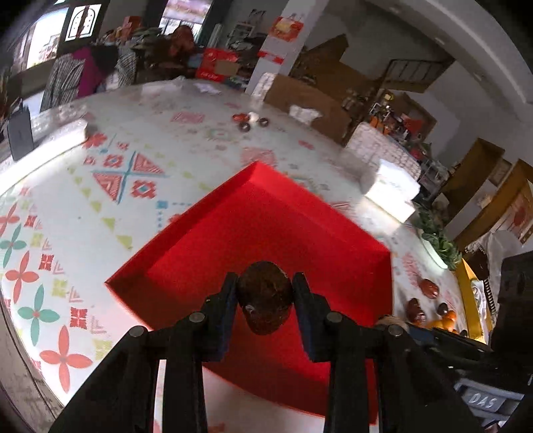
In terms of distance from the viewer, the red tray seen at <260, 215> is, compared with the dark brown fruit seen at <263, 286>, farther.
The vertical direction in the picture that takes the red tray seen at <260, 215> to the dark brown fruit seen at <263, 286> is down.
